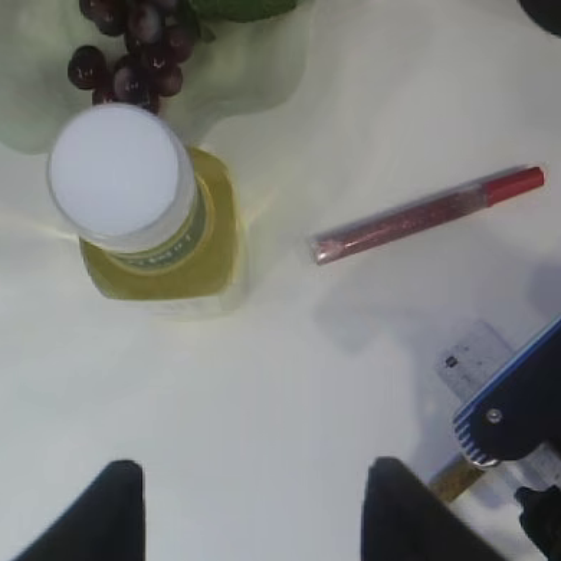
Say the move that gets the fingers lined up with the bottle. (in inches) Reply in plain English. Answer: In the plane perpendicular to the gripper's axis, the tool must move to align with the bottle by 1.2 in to the left and 1.2 in up.
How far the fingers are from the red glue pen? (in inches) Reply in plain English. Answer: The red glue pen sits 11.8 in from the gripper's fingertips.
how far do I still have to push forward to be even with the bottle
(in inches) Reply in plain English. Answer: The remaining forward travel before the fingers are even with the bottle is 3.7 in.
